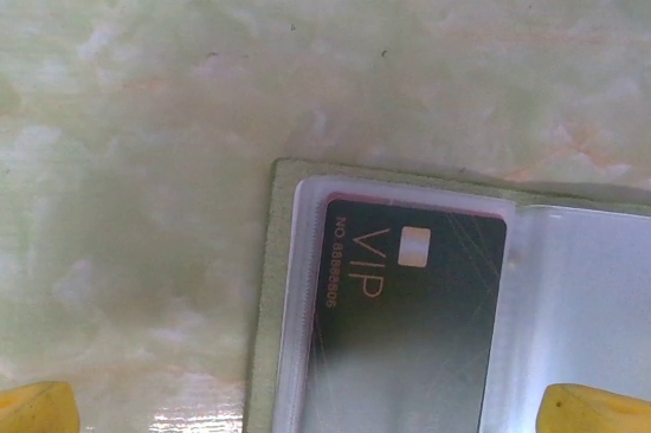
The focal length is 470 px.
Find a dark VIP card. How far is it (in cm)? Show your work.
Location: (404, 310)
Endpoints: (311, 347), (486, 368)
Apparent span = sqrt((486 - 311)^2 + (368 - 347)^2) = 176 px
True span: about 5.3 cm
Depth = focal length * true span / apparent span = 470 * 5.3 / 176 = 14.2 cm
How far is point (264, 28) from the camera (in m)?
0.134
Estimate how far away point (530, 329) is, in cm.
14.3
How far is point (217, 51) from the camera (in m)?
0.133
